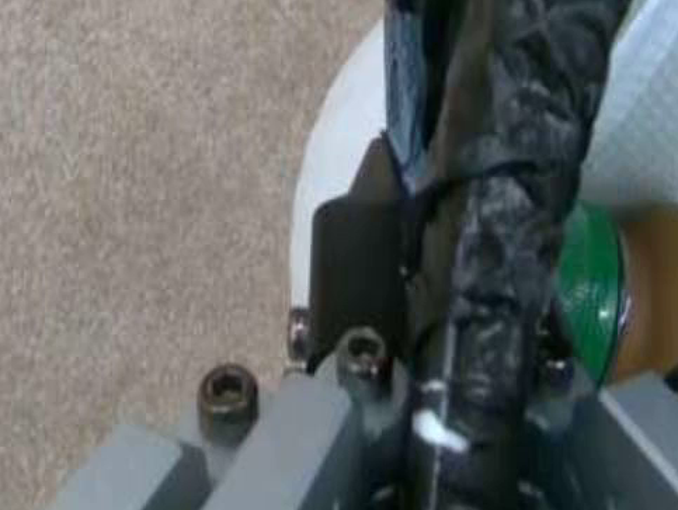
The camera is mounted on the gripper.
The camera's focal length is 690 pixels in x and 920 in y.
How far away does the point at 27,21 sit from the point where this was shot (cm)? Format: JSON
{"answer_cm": 43.1}
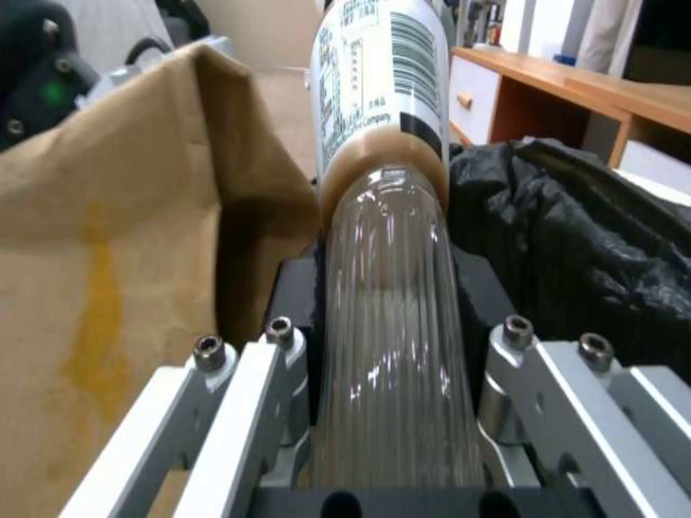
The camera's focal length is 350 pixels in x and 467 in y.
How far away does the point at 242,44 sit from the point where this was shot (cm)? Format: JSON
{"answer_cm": 331.0}
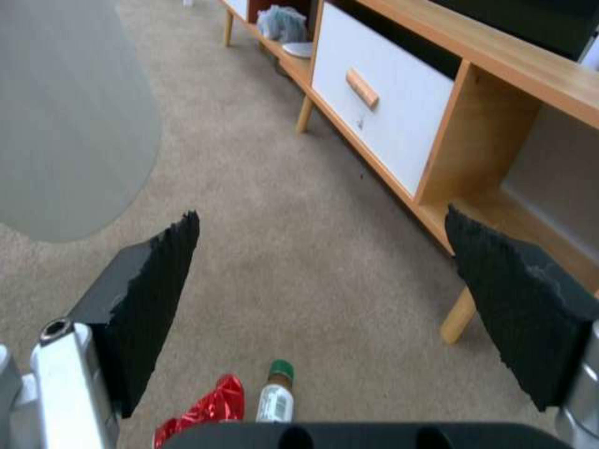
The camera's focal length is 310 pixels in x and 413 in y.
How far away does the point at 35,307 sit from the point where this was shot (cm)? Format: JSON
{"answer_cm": 52.2}
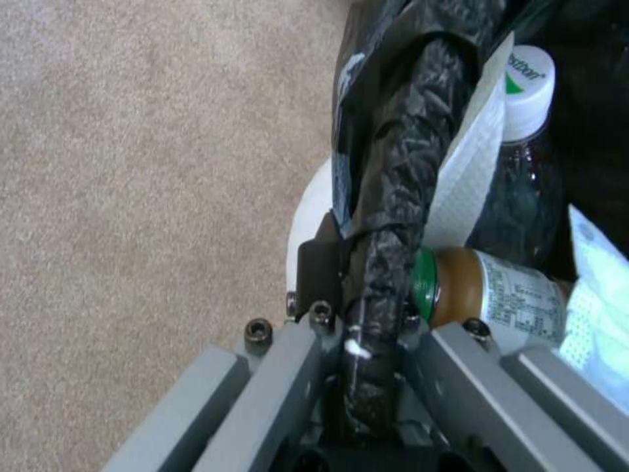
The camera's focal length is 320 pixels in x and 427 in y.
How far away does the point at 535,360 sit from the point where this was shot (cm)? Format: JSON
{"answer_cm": 8.1}
